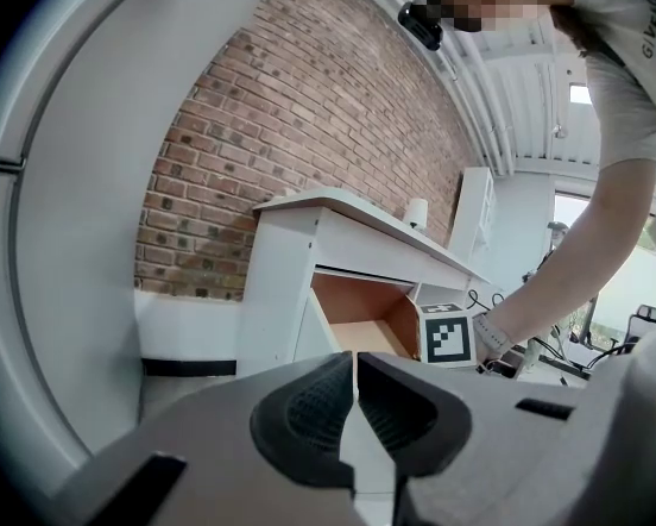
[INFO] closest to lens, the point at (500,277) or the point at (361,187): the point at (361,187)
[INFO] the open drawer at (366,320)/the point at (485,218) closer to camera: the open drawer at (366,320)
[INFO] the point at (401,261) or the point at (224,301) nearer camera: the point at (401,261)
